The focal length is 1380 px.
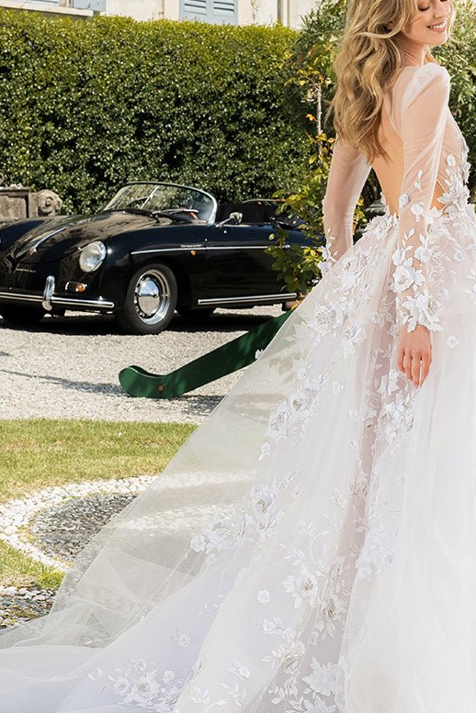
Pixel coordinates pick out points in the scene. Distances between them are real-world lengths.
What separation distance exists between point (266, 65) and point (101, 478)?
40.6 ft

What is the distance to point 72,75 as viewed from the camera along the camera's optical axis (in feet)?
53.8

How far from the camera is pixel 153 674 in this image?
3302 millimetres

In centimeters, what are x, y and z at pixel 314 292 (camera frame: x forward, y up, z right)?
(349, 16, 19)

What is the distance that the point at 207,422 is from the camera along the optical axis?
12.2 ft

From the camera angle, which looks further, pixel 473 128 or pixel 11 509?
pixel 473 128

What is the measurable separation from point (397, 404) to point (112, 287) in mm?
8745

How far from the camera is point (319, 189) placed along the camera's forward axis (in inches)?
319

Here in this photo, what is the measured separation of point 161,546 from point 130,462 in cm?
322

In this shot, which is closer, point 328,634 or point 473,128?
point 328,634

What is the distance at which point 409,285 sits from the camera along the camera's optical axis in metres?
3.14

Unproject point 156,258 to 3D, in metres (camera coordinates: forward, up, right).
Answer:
(12.04, 0.85, -0.71)

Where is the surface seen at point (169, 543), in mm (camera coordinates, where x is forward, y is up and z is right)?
(3633, -492, -179)

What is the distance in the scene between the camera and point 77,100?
16483 millimetres

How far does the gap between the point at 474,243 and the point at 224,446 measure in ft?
2.90

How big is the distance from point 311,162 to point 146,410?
6.05ft

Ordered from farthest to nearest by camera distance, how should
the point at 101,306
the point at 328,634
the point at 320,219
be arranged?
the point at 101,306
the point at 320,219
the point at 328,634

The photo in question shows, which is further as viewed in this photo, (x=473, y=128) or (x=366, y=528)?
(x=473, y=128)

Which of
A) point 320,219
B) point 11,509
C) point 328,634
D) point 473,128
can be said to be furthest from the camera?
point 473,128

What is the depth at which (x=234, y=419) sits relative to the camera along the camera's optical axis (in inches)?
143

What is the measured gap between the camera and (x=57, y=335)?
1224 cm

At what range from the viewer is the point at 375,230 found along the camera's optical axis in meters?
3.34

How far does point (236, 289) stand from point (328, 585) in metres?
9.57
